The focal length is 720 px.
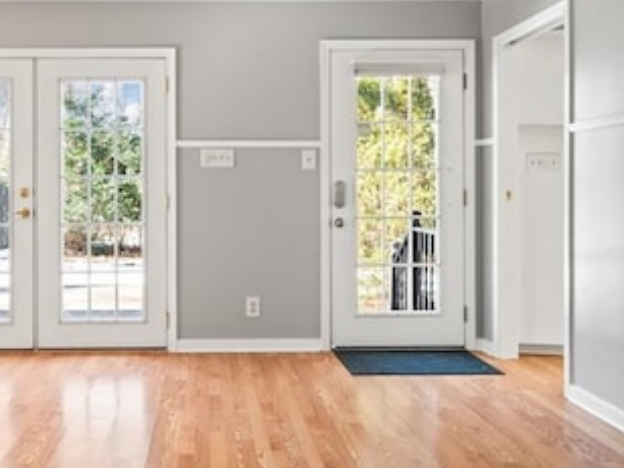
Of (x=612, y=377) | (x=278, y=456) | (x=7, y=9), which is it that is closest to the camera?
(x=278, y=456)

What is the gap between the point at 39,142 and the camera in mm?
4645

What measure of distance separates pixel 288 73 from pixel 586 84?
6.27 feet

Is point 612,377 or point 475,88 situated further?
point 475,88

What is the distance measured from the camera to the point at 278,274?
16.1ft

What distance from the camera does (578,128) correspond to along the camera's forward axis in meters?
3.82

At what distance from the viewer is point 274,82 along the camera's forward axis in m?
4.88

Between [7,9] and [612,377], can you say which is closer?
[612,377]

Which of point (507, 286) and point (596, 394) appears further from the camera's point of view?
point (507, 286)

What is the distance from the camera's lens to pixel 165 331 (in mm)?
4854

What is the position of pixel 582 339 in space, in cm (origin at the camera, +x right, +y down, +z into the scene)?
(133, 52, 388)

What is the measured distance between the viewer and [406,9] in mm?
5038

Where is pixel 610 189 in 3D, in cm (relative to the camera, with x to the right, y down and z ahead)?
(136, -21, 358)

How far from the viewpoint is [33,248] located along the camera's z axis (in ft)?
15.3

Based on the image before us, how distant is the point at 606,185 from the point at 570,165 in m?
0.33

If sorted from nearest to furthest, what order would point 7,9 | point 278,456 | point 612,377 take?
point 278,456, point 612,377, point 7,9

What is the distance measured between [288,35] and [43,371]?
2.73m

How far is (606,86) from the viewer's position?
3598 millimetres

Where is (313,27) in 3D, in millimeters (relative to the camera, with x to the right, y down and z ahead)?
(-6, -1414, 4930)

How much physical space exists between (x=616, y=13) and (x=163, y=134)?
272 centimetres

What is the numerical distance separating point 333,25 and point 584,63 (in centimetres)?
177

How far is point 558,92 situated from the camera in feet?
16.7

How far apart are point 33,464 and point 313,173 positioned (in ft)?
9.20
